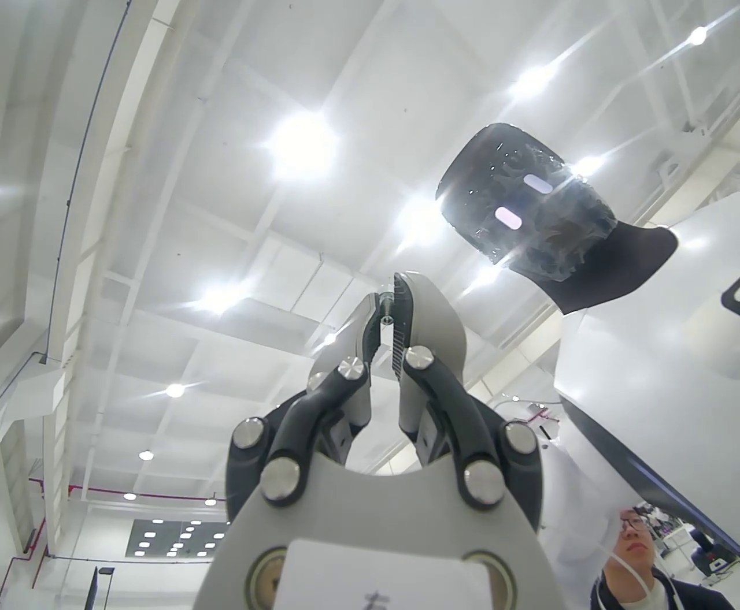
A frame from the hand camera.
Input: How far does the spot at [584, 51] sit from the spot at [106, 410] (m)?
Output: 6.15
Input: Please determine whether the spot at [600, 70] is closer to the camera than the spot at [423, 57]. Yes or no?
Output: no
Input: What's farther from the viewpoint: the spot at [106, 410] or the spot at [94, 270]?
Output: spot at [106, 410]
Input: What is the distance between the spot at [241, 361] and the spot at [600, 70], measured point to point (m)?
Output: 4.64
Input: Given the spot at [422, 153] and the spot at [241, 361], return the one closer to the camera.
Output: spot at [422, 153]
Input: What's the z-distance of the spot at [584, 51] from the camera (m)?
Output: 2.28
